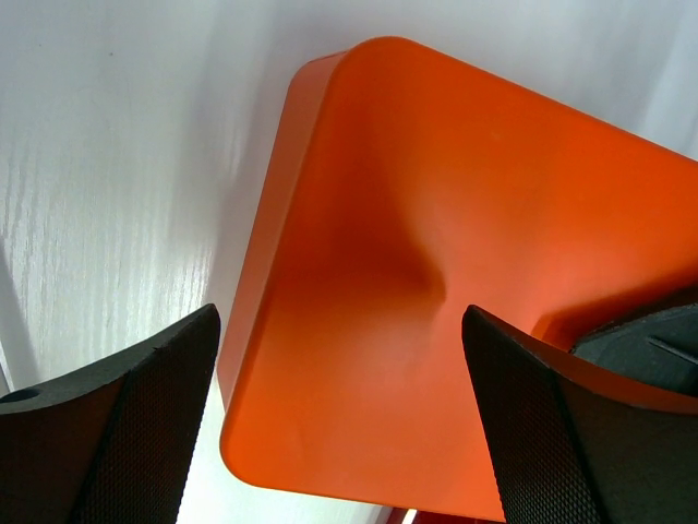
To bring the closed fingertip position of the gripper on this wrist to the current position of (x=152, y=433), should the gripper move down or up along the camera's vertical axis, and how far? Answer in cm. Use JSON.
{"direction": "down", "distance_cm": 2.0}

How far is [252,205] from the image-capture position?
0.203m

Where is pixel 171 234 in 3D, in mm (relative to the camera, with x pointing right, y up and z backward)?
(-81, 14, -194)

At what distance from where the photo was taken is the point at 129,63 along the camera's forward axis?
0.546 ft

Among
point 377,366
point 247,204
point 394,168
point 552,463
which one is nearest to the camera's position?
point 552,463

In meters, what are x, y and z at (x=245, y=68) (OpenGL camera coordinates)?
(-0.045, 0.084, -0.183)

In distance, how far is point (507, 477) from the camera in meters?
0.110

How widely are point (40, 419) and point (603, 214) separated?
17.5 centimetres

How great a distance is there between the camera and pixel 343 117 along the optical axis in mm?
134

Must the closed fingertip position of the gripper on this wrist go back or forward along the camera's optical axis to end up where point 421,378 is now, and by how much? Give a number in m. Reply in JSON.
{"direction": "forward", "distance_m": 0.021}

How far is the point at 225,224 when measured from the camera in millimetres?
201

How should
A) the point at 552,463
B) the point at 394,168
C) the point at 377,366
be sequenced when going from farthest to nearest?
the point at 377,366, the point at 394,168, the point at 552,463

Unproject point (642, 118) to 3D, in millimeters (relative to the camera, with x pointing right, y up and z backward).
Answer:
(194, 97, -281)

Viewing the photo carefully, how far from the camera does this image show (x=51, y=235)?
0.176 meters

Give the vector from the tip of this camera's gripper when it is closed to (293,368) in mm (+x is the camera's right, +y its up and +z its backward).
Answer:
(-18, -20, -10)

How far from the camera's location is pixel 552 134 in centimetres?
14.7

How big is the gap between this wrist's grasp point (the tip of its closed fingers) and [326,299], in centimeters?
0.9

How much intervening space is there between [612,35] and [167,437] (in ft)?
0.998

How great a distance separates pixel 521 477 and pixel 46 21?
21.1 centimetres

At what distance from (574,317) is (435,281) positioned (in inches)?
2.40

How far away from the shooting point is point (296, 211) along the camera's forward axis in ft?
0.464

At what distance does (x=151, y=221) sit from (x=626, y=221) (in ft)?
0.639

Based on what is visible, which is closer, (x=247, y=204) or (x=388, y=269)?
(x=388, y=269)

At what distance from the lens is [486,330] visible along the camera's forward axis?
12.6 cm

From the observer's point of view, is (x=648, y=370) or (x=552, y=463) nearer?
(x=552, y=463)

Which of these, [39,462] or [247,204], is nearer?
[39,462]

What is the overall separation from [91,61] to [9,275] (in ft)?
0.304
